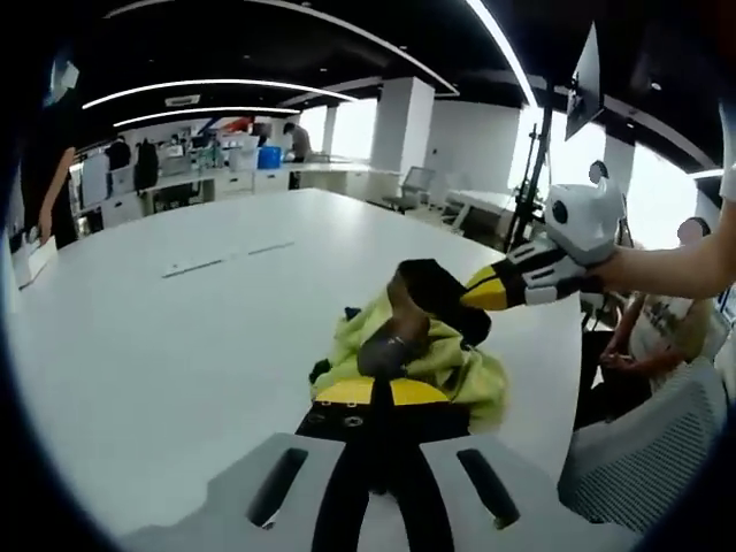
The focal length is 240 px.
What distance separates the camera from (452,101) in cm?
404.0

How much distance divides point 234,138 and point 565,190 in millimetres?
6195

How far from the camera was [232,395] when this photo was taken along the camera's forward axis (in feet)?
0.565

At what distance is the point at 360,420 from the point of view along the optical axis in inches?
2.92

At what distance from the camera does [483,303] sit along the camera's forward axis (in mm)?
219

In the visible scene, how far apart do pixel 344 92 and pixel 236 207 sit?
575.8 centimetres

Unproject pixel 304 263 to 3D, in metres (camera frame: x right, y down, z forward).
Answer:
(-0.132, -0.017, 0.418)

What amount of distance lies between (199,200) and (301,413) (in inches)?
125.07

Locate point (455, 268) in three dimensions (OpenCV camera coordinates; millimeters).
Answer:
(159, -10, 485)

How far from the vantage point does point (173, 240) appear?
1.421 ft

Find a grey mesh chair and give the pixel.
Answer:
[650,460]

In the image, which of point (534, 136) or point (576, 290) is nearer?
point (576, 290)

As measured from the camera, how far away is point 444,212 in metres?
2.599

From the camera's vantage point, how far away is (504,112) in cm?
352.7

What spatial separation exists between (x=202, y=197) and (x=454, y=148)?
448.7 cm

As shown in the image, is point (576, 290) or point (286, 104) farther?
point (286, 104)

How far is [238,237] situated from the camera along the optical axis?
48.7cm

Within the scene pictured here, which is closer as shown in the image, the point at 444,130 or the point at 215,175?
the point at 215,175
